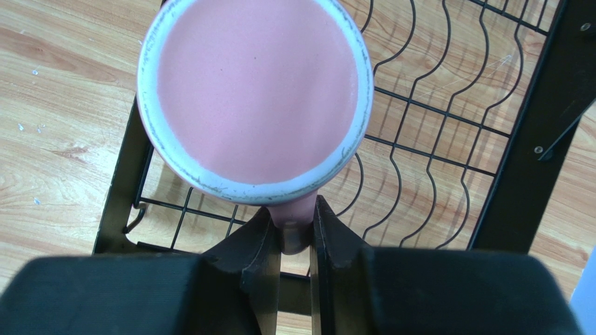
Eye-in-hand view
Operator: How far from the camera would you say the pink ceramic mug located at column 255, row 98 is? Answer in mm.
Robot: The z-distance from the camera to the pink ceramic mug located at column 255, row 98 is 75 mm.
Operator: How far does the camera sit from the surface at column 594, row 171? Answer in mm.
Robot: The distance from the camera to the surface at column 594, row 171 is 310 mm.
Operator: How far back is the surface at column 576, row 123 relative to the surface at column 253, row 169, as seen by the camera? Answer in mm.
Robot: The range offset of the surface at column 576, row 123 beyond the surface at column 253, row 169 is 133 mm.
Operator: Give an estimate of the distance between the surface at column 213, row 232 and the pink ceramic mug located at column 255, row 98. Answer in mm.
Robot: The real-world distance between the surface at column 213, row 232 and the pink ceramic mug located at column 255, row 98 is approximately 193 mm.
Operator: Which one is farther, camera-wise: the surface at column 514, row 226 or the surface at column 312, row 143?
Robot: Ranking the surface at column 514, row 226 and the surface at column 312, row 143 by depth, the farther comes out as the surface at column 514, row 226.
Operator: Compute the norm of the vector from the surface at column 253, row 169 to the surface at column 514, row 226. Answer in mm.
Robot: The actual distance between the surface at column 253, row 169 and the surface at column 514, row 226 is close to 251 mm.
